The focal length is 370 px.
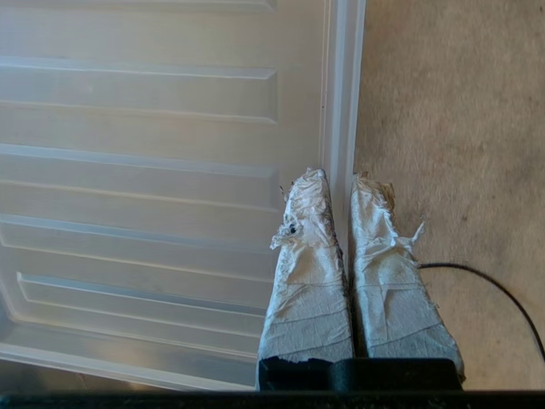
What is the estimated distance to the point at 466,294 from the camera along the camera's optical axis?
1.826 ft

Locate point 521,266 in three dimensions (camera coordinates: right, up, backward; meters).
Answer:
(0.398, -0.099, -0.542)

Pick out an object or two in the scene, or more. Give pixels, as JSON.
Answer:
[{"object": "thin black cable", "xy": [518, 303]}, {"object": "flat ridged tray", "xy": [111, 170]}]

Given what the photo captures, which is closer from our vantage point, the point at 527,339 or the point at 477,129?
the point at 477,129

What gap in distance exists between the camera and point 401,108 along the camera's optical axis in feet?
1.680

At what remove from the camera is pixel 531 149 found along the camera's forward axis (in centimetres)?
50.7

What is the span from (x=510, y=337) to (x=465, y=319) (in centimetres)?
9.0

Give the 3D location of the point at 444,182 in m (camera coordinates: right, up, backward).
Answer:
(0.259, 0.033, -0.525)

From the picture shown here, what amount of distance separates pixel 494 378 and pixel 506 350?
0.179 ft

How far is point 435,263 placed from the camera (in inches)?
21.53

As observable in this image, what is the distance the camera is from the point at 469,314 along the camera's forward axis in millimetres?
564

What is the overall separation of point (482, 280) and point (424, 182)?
190mm

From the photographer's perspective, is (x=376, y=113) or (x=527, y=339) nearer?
(x=376, y=113)

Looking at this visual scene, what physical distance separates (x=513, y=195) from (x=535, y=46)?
0.216 m

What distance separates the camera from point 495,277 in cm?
54.8

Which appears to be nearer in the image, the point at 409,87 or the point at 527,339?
the point at 409,87

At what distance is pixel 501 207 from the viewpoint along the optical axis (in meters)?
0.526

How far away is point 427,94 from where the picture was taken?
0.505m
